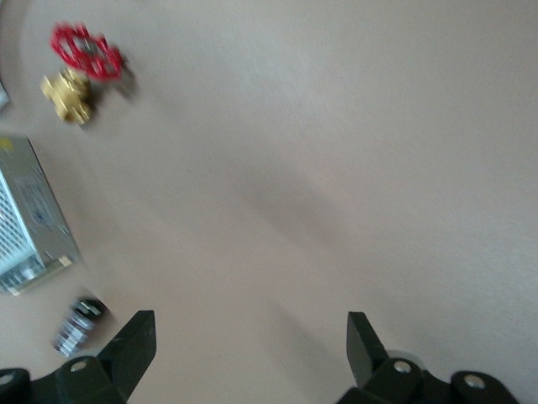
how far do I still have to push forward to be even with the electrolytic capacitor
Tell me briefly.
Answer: Still 4.6 inches.
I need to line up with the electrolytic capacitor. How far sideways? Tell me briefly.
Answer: It comes to 6.3 inches to the left.
